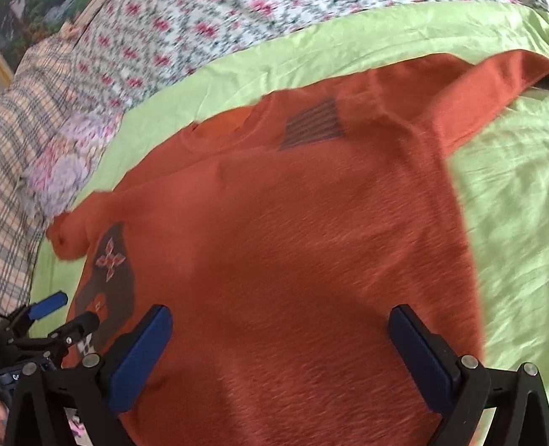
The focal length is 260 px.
From where this photo was taken, how far away is point (397, 126) (meters)?
Answer: 0.189m
Where along the depth axis is point (342, 231), counting from the camera (meters)?
Answer: 0.168m
Give me the depth of point (200, 291). Answer in meters.
Answer: 0.209m
From where this photo was taken, how far away is point (428, 276) (meters)?
Answer: 0.118m
Which has the lower depth value, point (429, 207) or point (416, 156)?
Answer: Point (429, 207)
need distance point (428, 276) to point (429, 207)
Answer in meters.
Answer: 0.047m
How far into the scene is point (240, 362), counting from the camera (meters)?
Answer: 0.147m
